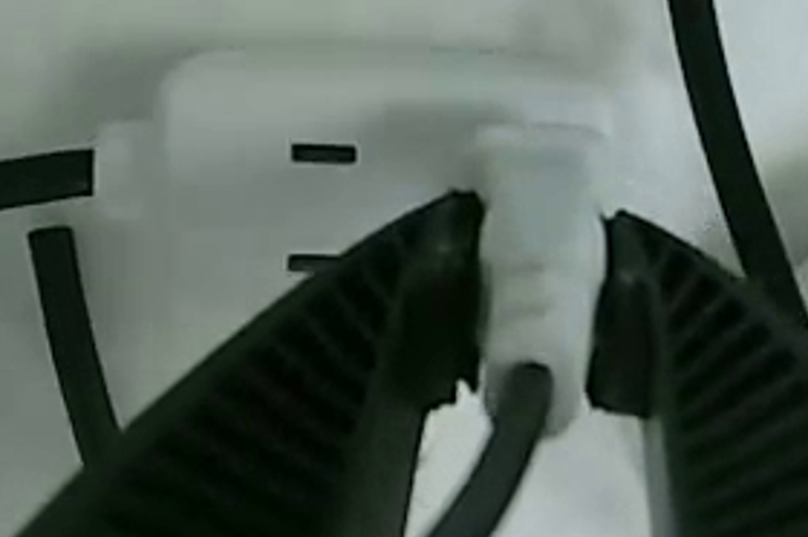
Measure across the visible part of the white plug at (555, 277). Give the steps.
Physical span ≈ 1.1 cm
Edges: (484, 279), (602, 277)
Span in pixels = √((602 - 484)² + (279 - 277)²) = 118 px
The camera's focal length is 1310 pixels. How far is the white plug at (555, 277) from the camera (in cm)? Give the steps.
Depth = focal length · physical span / span in pixels = 1310 · 1.1 / 118 = 12.2 cm
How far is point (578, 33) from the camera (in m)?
0.16
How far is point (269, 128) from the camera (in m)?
0.15
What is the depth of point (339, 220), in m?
0.15
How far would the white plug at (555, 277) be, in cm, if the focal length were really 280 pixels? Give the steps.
Depth = focal length · physical span / span in pixels = 280 · 1.1 / 118 = 2.6 cm
